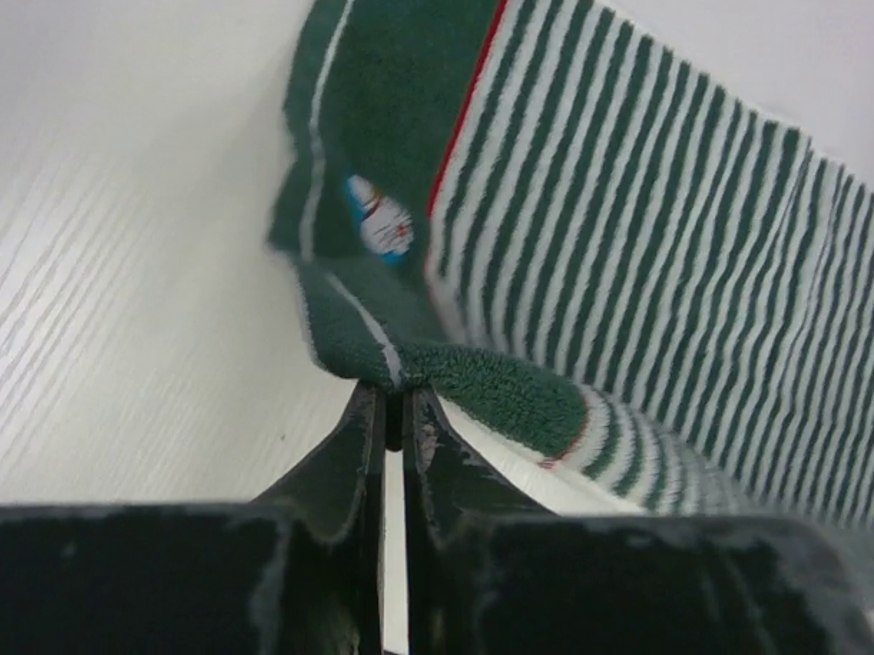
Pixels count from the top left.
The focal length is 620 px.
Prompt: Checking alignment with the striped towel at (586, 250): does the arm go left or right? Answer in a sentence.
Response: To grasp the striped towel at (586, 250), the jaws have to slide right.

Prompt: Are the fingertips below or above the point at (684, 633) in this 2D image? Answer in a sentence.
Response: In the 2D image, the fingertips are above the point at (684, 633).

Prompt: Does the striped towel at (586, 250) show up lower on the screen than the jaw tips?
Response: No.

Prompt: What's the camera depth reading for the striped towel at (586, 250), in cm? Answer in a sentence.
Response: From the lens, the striped towel at (586, 250) is about 35.0 centimetres away.

